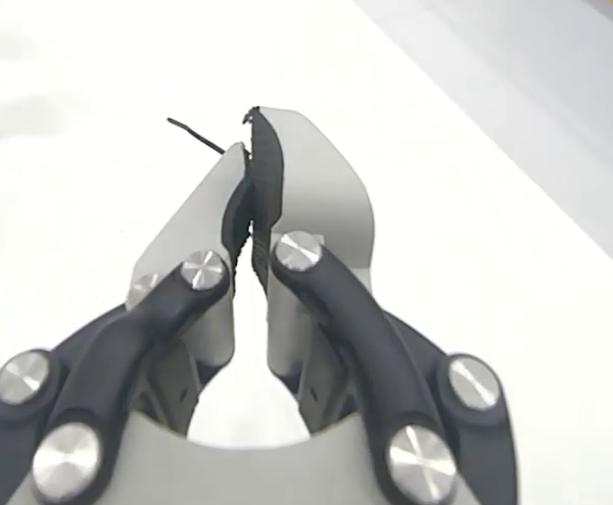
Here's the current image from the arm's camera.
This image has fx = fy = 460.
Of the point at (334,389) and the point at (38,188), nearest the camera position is the point at (334,389).
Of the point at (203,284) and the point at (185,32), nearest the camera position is the point at (203,284).
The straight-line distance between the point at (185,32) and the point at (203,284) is 469 millimetres.
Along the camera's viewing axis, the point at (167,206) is 396 millimetres out.
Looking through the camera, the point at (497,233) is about 439 millimetres away.
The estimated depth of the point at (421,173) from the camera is 448 millimetres.
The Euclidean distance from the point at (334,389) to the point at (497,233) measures 396 millimetres.
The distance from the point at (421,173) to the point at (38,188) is 353 millimetres.
